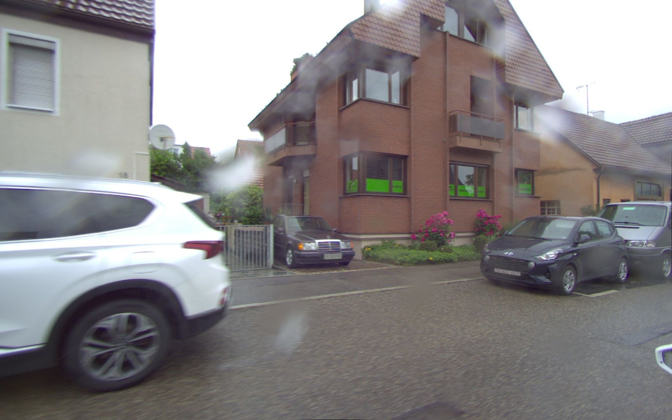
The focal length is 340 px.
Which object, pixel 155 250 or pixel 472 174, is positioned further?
pixel 472 174

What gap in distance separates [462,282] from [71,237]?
21.7 feet

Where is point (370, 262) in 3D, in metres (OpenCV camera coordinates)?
(0.99, 1.49, 10.73)

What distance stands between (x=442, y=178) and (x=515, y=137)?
477cm

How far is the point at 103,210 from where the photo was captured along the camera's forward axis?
9.50 ft

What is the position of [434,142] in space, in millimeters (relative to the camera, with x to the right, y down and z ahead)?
(3531, -2482, 12707)

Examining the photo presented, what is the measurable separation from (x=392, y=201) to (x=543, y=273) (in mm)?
5850

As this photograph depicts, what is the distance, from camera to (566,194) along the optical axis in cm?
1887

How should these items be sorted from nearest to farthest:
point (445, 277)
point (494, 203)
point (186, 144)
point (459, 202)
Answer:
point (445, 277) → point (459, 202) → point (494, 203) → point (186, 144)

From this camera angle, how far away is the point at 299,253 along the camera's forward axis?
8.63 meters

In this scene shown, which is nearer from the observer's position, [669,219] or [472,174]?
[669,219]

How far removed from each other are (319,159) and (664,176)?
2342cm

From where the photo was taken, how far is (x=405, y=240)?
12200mm

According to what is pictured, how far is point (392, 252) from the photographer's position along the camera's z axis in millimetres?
10175

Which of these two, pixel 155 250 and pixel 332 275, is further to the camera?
pixel 332 275

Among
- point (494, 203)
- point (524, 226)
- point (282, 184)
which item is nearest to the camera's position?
point (524, 226)

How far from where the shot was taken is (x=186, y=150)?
2306cm

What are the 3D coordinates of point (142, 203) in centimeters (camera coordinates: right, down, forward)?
(-172, -8, 304)

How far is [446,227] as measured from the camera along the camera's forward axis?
11822mm

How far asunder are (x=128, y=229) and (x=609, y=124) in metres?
33.0

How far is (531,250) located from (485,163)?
8439 mm

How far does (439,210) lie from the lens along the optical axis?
1165cm

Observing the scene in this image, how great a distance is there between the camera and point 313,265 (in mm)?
8844
